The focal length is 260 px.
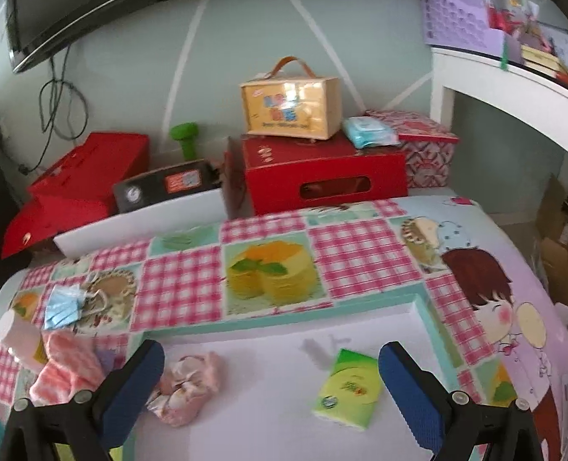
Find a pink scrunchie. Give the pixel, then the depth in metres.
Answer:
(191,386), 0.185 metres

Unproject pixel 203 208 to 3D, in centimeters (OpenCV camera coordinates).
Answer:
(-14.0, -4.1, 43.5)

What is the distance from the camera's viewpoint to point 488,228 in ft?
1.112

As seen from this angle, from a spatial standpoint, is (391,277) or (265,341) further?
(391,277)

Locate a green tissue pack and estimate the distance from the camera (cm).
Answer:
(348, 384), 17.6 cm

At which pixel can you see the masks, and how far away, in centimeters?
(63,307), 26.6 centimeters

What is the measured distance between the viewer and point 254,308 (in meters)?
0.276

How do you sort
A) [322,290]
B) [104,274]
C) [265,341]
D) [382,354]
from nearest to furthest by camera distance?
[382,354] < [265,341] < [322,290] < [104,274]

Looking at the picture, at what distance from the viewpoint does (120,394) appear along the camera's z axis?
2.30 inches

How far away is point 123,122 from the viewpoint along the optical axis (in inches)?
22.60

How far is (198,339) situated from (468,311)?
1.020 ft

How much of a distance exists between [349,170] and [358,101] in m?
0.313

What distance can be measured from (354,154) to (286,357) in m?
0.400

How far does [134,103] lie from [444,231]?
76.1 centimetres

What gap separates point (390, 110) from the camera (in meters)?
0.648

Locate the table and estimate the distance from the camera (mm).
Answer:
(353, 243), 341 mm

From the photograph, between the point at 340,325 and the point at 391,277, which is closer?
the point at 340,325

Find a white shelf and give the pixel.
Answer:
(516, 92)

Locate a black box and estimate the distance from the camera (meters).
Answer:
(164, 187), 0.415 meters

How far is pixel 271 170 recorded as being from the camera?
1.527ft

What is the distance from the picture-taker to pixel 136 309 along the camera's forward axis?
284 millimetres

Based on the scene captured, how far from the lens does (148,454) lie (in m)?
0.142

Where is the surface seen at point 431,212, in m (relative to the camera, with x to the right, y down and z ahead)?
(0.247, -0.038, 0.382)
